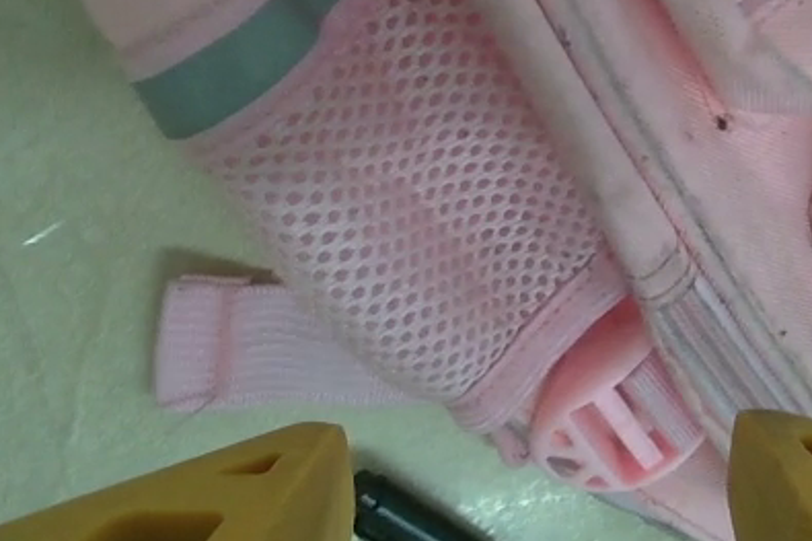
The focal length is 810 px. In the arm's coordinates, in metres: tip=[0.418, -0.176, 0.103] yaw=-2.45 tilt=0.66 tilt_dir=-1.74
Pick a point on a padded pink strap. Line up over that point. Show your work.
Padded pink strap: pixel (239, 346)
Spot straight below the gripper: (335, 310)
Offset right in the image ≈ -0.019 m
Offset up in the image ≈ -0.005 m
Image right, in the arm's axes = (cos(yaw), sin(yaw)) = (cos(-2.45), sin(-2.45)) = (-0.770, -0.638)
Image up, in the arm's axes = (-sin(yaw), cos(yaw)) = (0.638, -0.770)
Move = offset right × image right + offset up × image up = -0.019 × (-0.770, -0.638) + (-0.005) × (0.638, -0.770) = (0.011, 0.016) m
Target = tip + move = (0.418, -0.176) + (0.011, 0.016) = (0.429, -0.160) m
Length of the move = √(0.011² + 0.016²) = 0.019 m
Lined up before the move (within 0.02 m)? 0.019 < 0.02, so yes
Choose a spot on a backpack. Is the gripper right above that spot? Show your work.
Backpack: pixel (665, 54)
Spot straight below the gripper: (335, 310)
Offset right in the image ≈ 0.033 m
Offset up in the image ≈ 0.049 m
Image right, in the arm's axes = (cos(yaw), sin(yaw)) = (cos(-2.45), sin(-2.45)) = (-0.770, -0.638)
Image up, in the arm's axes = (-sin(yaw), cos(yaw)) = (0.638, -0.770)
Move = offset right × image right + offset up × image up = 0.033 × (-0.770, -0.638) + 0.049 × (0.638, -0.770) = (0.006, -0.059) m
Target = tip + move = (0.418, -0.176) + (0.006, -0.059) = (0.424, -0.235) m
Length of the move = √(0.006² + (-0.059)²) = 0.059 m
Lined up (within 0.02 m)? 0.059 ≥ 0.02, so no
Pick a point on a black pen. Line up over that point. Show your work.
Black pen: pixel (395, 521)
Spot straight below the gripper: (335, 310)
Offset right in the image ≈ 0.012 m
Offset up in the image ≈ -0.047 m
Image right, in the arm's axes = (cos(yaw), sin(yaw)) = (cos(-2.45), sin(-2.45)) = (-0.770, -0.638)
Image up, in the arm's axes = (-sin(yaw), cos(yaw)) = (0.638, -0.770)
Move = offset right × image right + offset up × image up = 0.012 × (-0.770, -0.638) + (-0.047) × (0.638, -0.770) = (-0.039, 0.029) m
Target = tip + move = (0.418, -0.176) + (-0.039, 0.029) = (0.379, -0.147) m
Length of the move = √((-0.039)² + 0.029²) = 0.049 m
Lined up before the move (within 0.02 m)? 0.049 ≥ 0.02, so no
